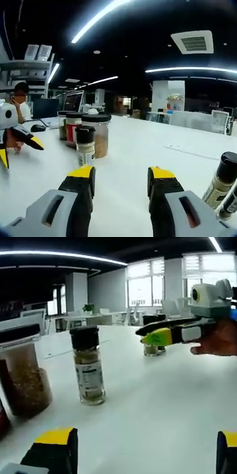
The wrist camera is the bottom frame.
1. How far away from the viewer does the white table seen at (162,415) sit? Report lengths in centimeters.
20cm
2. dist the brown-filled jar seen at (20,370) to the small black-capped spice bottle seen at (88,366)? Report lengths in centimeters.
9cm
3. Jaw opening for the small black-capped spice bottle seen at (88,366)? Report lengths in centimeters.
3cm
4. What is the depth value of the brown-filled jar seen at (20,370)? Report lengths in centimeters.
17cm
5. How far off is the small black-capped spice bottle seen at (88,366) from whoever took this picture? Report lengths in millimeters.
207mm
